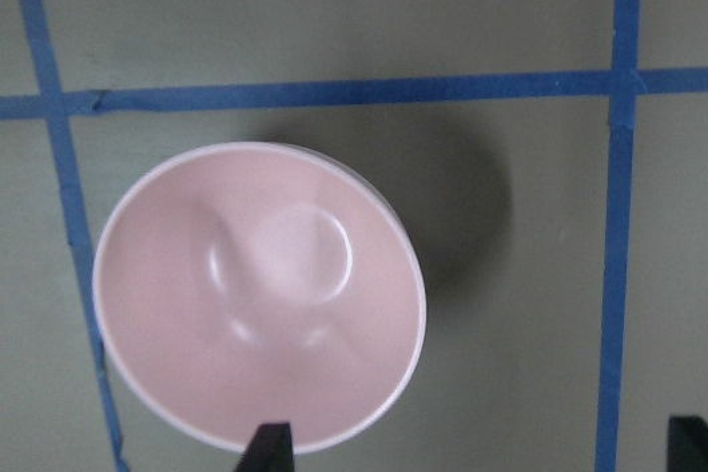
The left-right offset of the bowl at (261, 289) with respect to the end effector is 8.7 centimetres to the left.
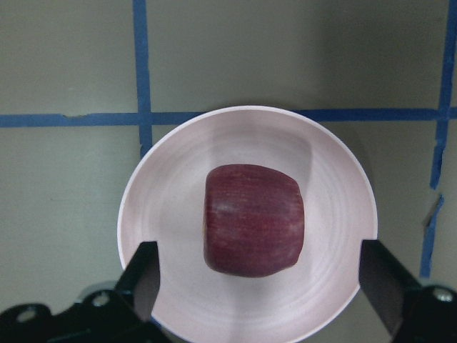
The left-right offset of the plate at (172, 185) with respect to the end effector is 6.2 centimetres to the left.
